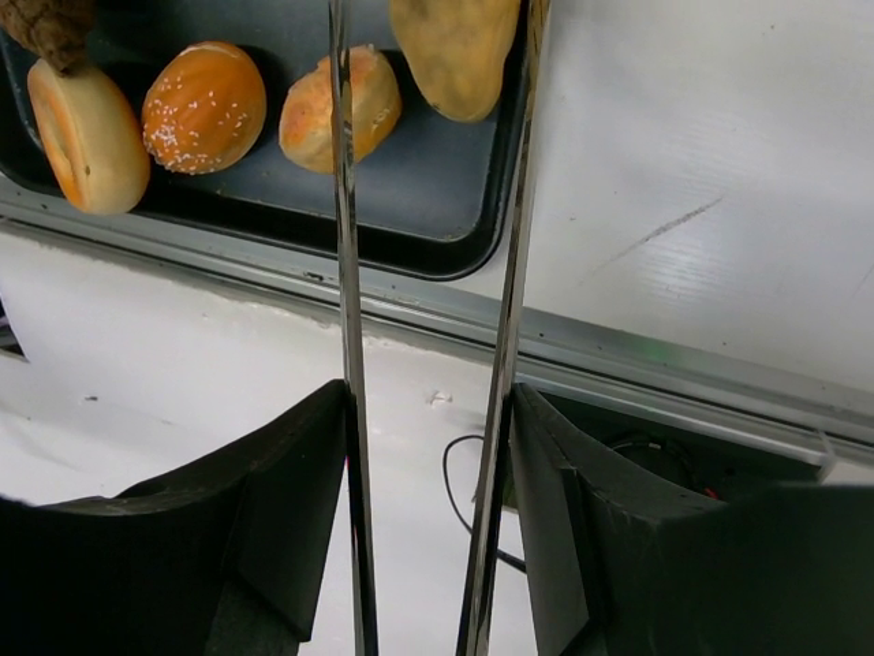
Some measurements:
How far apart are the jaw tips and the bread at pixel (86,122) (meters)? A rough figure will do.
Answer: approximately 0.24 meters
In the direction the gripper is pointing, how far off is the tray at pixel (432,190) (meters)? A rough figure will do.
Answer: approximately 0.17 meters
Is the robot's tool lined up with the tray at pixel (432,190), allowing 0.04 meters of error? Write 1 for yes and 0 for no.
Answer: 0
